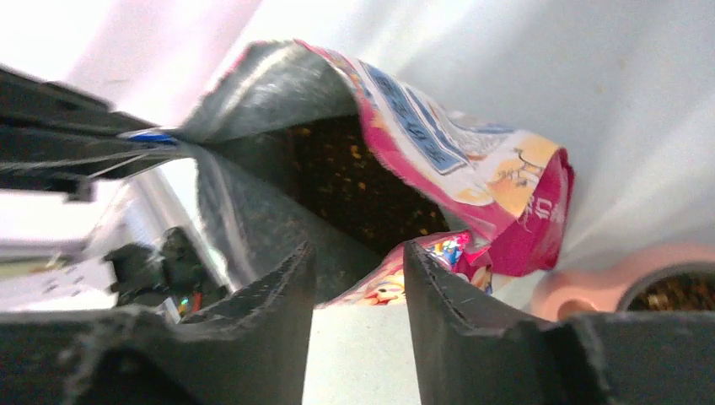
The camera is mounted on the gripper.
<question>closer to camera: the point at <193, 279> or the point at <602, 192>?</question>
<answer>the point at <602, 192></answer>
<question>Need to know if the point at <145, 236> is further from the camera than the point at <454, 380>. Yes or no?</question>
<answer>yes</answer>
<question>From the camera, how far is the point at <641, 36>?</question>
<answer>approximately 15.3 inches</answer>
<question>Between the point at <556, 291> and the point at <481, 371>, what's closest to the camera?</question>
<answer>the point at <481, 371></answer>
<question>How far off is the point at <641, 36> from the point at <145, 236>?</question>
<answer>approximately 33.6 inches</answer>
